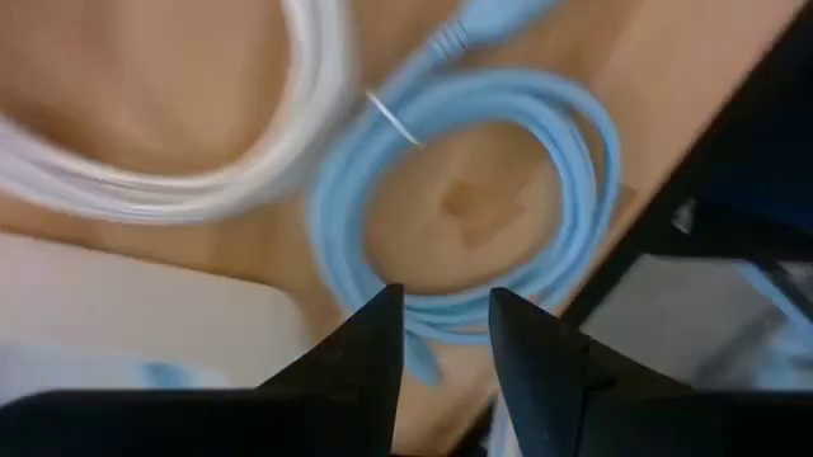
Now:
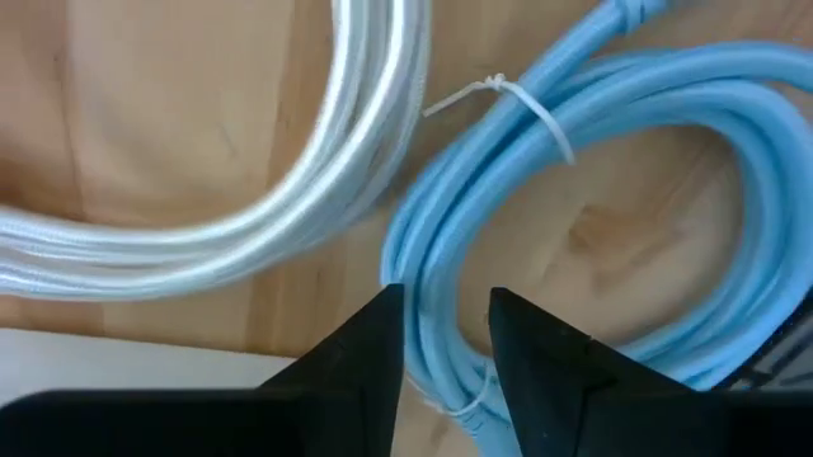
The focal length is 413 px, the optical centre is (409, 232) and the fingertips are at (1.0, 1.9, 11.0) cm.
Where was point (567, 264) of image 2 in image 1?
[442, 223]
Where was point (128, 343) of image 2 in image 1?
[127, 260]
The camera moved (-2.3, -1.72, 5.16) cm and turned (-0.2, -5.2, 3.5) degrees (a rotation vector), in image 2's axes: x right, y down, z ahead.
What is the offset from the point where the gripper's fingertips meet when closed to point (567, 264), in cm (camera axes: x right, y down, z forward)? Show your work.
Same point in image 1: (442, 223)
Lens distortion: small
Without the rotation = (442, 223) rotated by (0.2, 5.2, -3.5) degrees = (479, 218)
Disparity in x = 479 − 567 = -88 px
Pixels from centre = 479 − 409 = 70 px
Depth = (focal length × move right − pixels from centre × move ahead) ÷ disparity = (413 × (-2.3) − 70 × 5.16) ÷ (-88) = (-949.9 − 361.2) ÷ (-88) = -1311.1 ÷ (-88) = 14.9 cm
Right of the camera = (x − centre x) × depth ÷ focal length = (567 − 409) × 14.9 ÷ 413 = 5.7 cm
Down from the camera = (y − centre y) × depth ÷ focal length = (264 − 232) × 14.9 ÷ 413 = 1.2 cm
Offset = (right, down, depth) − fingertips = (5.7, 1.2, 14.9) − (1.0, 1.9, 11.0) = (4.7, -0.7, 3.9) cm
Between the fingers? no
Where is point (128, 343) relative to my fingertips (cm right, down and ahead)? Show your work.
Same point in image 1: (127, 260)
Lens distortion: small
Without the rotation = (127, 260) rotated by (0.2, 5.2, -3.5) degrees = (181, 272)
Disparity in y = 272 − 343 = -71 px
Pixels from centre = 272 − 232 = 40 px
Depth = (focal length × move down − pixels from centre × move ahead) ÷ disparity = (413 × (-1.72) − 40 × 5.16) ÷ (-71) = (-710.36 − 206.4) ÷ (-71) = -916.76 ÷ (-71) = 12.9 cm
Right of the camera = (x − centre x) × depth ÷ focal length = (128 − 409) × 12.9 ÷ 413 = -8.8 cm
Down from the camera = (y − centre y) × depth ÷ focal length = (343 − 232) × 12.9 ÷ 413 = 3.5 cm
Offset = (right, down, depth) − fingertips = (-8.8, 3.5, 12.9) − (1.0, 1.9, 11.0) = (-9.8, 1.6, 1.9) cm
Between the fingers? no
